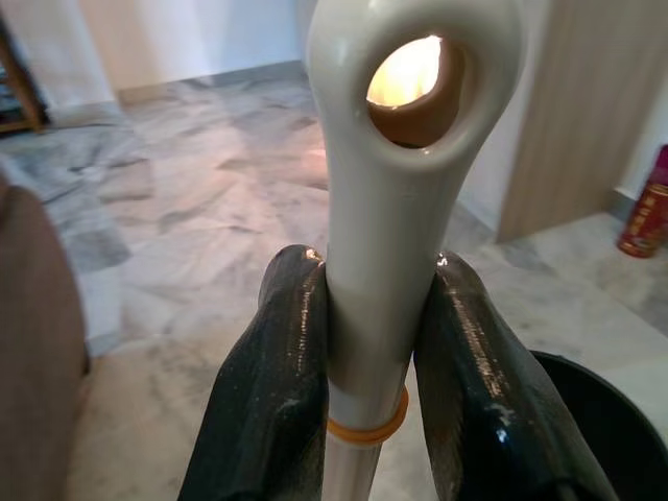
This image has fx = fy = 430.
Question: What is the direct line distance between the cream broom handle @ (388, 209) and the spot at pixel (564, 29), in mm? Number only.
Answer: 1081

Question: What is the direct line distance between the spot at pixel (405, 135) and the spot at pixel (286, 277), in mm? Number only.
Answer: 35

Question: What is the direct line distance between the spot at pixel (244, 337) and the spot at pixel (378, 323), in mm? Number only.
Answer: 25

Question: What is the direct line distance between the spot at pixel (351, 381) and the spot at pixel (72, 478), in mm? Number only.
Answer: 1014

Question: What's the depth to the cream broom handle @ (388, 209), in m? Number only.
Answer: 0.063

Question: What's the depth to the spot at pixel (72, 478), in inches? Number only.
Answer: 32.9

